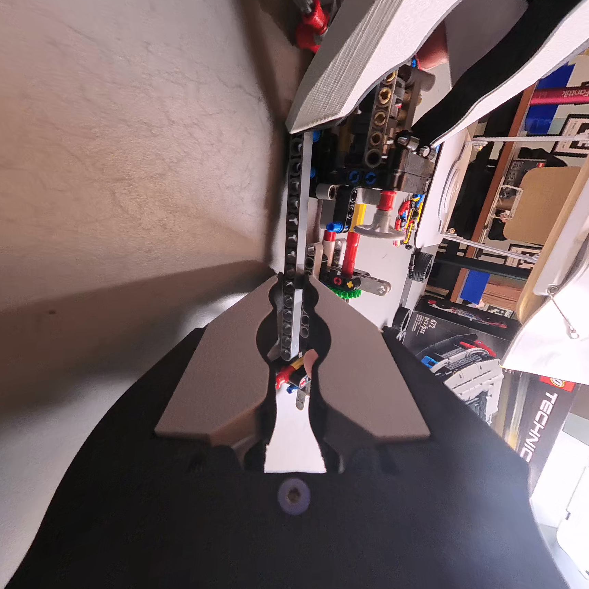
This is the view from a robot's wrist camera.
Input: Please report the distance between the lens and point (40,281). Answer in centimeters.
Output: Around 7.3 centimeters
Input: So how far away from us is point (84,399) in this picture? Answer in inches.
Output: Around 3.5 inches
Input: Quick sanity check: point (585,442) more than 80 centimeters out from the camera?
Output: No
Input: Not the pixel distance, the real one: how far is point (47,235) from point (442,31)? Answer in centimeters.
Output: Around 18.6 centimeters
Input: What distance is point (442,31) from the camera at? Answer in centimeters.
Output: Around 13.7 centimeters
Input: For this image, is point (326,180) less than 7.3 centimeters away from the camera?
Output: No
